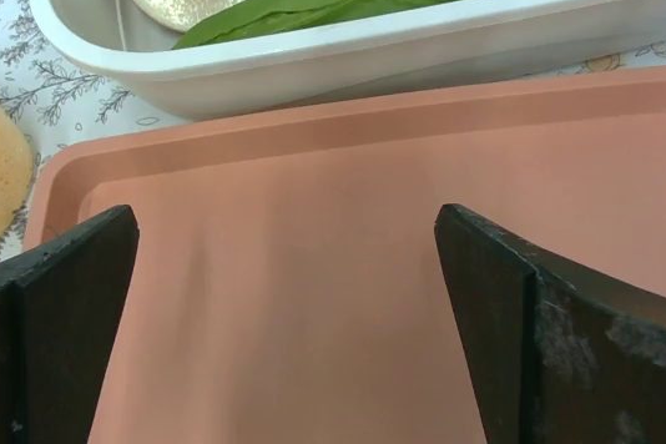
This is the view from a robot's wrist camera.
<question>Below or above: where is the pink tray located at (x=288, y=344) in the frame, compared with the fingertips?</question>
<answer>below</answer>
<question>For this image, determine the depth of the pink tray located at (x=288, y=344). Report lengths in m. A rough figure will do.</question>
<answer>0.20</answer>
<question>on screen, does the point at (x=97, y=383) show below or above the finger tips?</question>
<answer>below</answer>
